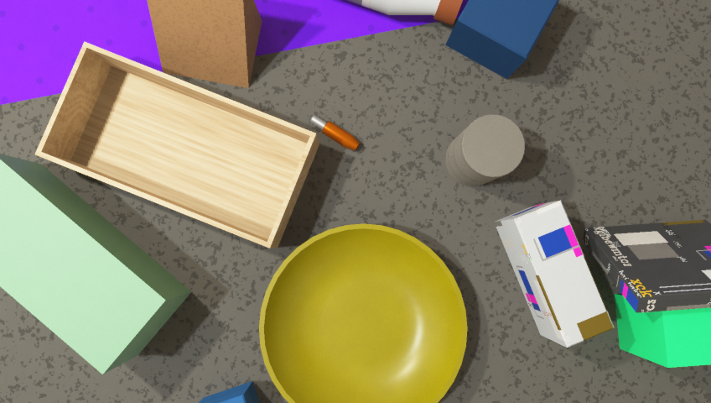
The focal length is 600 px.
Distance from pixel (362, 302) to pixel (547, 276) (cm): 11.7 cm
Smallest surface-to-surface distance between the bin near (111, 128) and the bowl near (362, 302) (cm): 1.0 cm
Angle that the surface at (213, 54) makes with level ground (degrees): 60°
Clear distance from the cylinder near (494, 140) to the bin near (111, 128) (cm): 8.4 cm
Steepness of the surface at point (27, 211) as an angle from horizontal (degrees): 0°
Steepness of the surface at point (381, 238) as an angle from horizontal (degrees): 52°
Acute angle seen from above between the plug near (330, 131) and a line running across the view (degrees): 32°
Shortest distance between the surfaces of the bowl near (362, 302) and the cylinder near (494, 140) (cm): 4.8 cm
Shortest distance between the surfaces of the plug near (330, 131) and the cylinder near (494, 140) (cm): 5.8 cm
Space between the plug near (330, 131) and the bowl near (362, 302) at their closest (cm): 5.3 cm
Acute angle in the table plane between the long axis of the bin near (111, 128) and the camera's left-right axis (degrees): 22°
